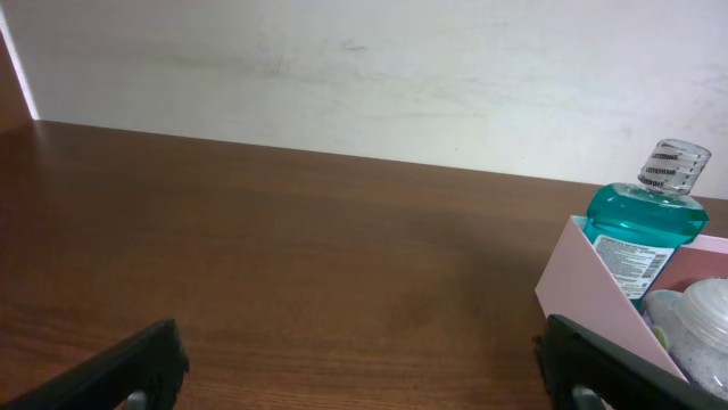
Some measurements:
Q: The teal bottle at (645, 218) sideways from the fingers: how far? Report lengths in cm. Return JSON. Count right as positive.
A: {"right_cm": 21.1}
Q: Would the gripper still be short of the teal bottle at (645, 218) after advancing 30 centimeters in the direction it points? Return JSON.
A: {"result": false}
